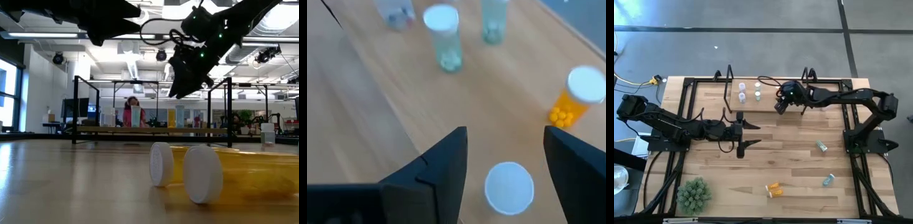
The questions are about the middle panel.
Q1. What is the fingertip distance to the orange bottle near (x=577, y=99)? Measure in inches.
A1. Distance from the claw tips to the orange bottle near (x=577, y=99) is estimated at 2.5 inches.

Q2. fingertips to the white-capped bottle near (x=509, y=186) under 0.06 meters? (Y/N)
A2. Y

